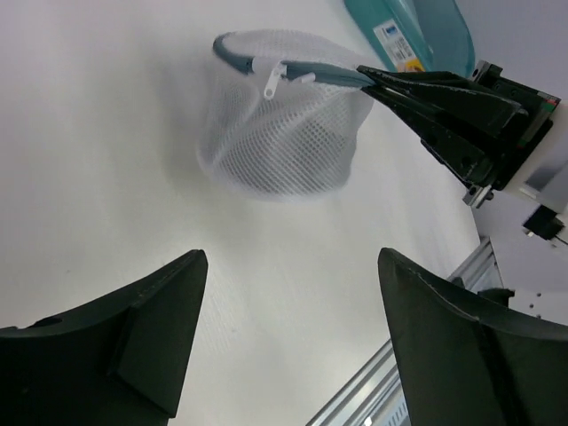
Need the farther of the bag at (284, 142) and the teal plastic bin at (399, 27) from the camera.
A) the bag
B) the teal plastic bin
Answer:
B
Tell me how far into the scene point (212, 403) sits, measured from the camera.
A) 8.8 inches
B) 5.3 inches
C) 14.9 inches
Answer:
C
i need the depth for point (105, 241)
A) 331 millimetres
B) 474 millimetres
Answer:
A
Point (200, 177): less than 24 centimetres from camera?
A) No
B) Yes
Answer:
A
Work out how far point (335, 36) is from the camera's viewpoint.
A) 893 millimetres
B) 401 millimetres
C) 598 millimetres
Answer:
C
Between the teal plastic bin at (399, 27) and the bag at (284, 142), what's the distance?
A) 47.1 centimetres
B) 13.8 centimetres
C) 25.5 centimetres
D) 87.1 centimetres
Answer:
A
